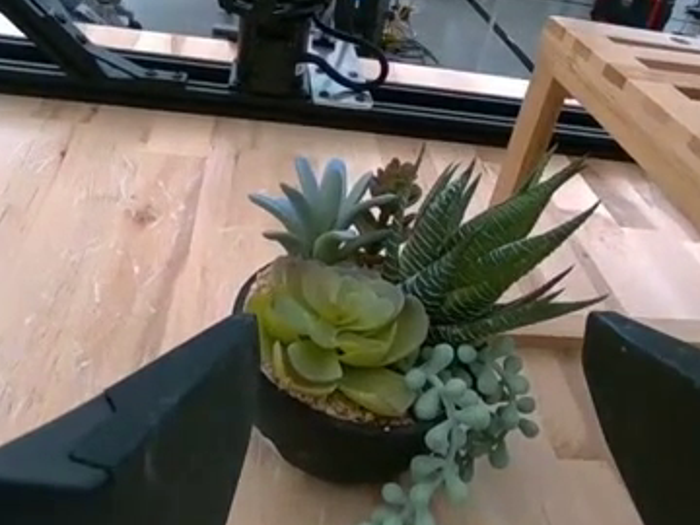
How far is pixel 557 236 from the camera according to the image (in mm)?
212

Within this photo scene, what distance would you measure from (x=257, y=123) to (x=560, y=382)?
307 millimetres

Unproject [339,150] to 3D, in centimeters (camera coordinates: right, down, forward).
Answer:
(-0.8, -8.7, 48.7)

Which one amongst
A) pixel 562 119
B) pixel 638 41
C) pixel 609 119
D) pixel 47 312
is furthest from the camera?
pixel 562 119

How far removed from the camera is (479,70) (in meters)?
3.040

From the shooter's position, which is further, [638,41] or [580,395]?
[580,395]

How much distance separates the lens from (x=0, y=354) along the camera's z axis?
28.1 cm

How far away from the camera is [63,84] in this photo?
0.473 metres

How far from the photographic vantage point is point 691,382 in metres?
0.077

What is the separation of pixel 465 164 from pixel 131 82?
0.268 metres

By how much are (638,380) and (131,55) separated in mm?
519

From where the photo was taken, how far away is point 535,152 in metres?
0.268

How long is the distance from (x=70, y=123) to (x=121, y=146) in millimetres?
50

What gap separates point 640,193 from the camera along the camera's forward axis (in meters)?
0.514

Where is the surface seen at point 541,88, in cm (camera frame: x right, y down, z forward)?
(8.0, -7.2, 25.7)

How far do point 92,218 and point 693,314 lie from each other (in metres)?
0.370

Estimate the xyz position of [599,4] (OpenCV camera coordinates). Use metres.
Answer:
(1.478, -1.523, 3.618)

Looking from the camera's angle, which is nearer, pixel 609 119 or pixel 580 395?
pixel 609 119

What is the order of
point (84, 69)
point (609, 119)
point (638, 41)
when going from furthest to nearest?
1. point (84, 69)
2. point (638, 41)
3. point (609, 119)

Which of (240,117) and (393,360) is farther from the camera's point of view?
(240,117)

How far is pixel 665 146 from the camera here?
174 mm

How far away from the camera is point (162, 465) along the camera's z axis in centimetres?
6.8

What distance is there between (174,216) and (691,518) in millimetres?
345
